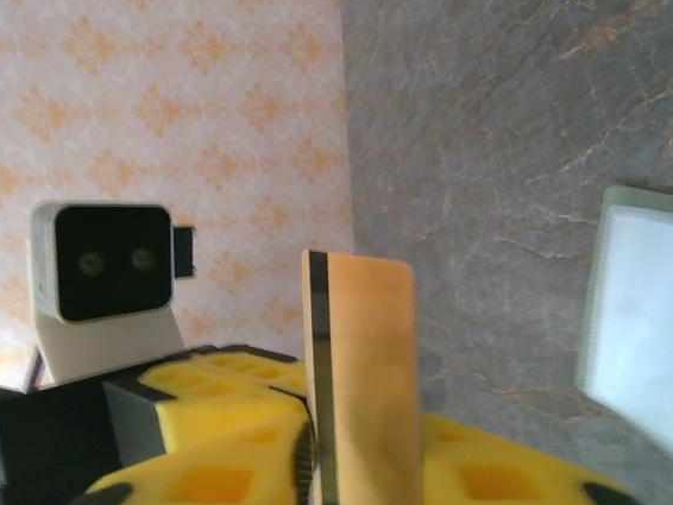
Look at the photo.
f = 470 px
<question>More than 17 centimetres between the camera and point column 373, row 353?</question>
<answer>No</answer>
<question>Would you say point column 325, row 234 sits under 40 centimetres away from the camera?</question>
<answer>No</answer>
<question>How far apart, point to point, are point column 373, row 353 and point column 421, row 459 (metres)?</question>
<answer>About 0.018 metres, straight-line.</answer>
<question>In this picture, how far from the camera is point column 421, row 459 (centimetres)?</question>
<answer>Point column 421, row 459 sits about 7.2 centimetres away.</answer>
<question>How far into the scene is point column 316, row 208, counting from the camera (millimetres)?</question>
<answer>The camera is 616 millimetres from point column 316, row 208.</answer>
